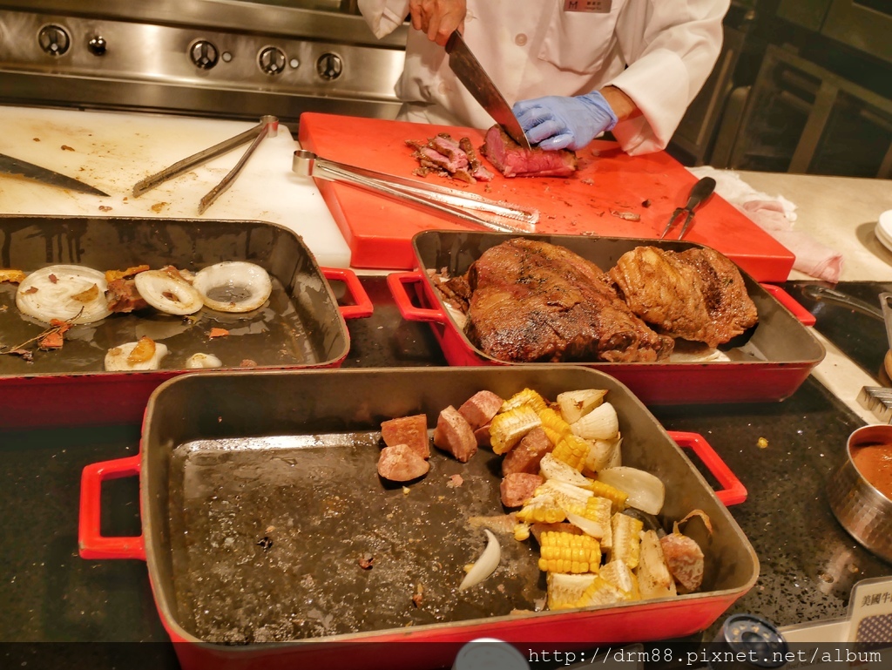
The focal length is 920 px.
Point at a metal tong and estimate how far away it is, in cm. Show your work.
Position in the image: (420, 193)
Edge pixels: (293, 159), (534, 224)
Span in the image = √((534 − 293)² + (224 − 159)²) = 250 px
True span ≈ 28.5 cm
Distance from the camera = focal length × true span / span in the image = 920 × 28.5 / 250 = 104.9 cm
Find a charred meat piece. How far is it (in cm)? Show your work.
Position in the image: (553, 308)
Edge pixels: (468, 278), (671, 349)
Span in the image = √((671 − 468)² + (349 − 278)²) = 215 px
True span ≈ 20.5 cm
Distance from the camera = focal length × true span / span in the image = 920 × 20.5 / 215 = 87.7 cm
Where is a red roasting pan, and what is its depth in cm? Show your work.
Position in the image: (652, 383)
Edge pixels: (392, 273), (813, 366)
Span in the image = √((813 − 392)² + (366 − 273)²) = 431 px
True span ≈ 42.3 cm
Distance from the camera = focal length × true span / span in the image = 920 × 42.3 / 431 = 90.3 cm
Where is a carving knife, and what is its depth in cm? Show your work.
Position in the image: (483, 87)
Edge pixels: (449, 38), (526, 148)
Span in the image = √((526 − 449)² + (148 − 38)²) = 134 px
True span ≈ 17.1 cm
Distance from the camera = focal length × true span / span in the image = 920 × 17.1 / 134 = 117.4 cm
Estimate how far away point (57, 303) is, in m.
0.823
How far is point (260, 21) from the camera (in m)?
1.359
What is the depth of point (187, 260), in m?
0.907
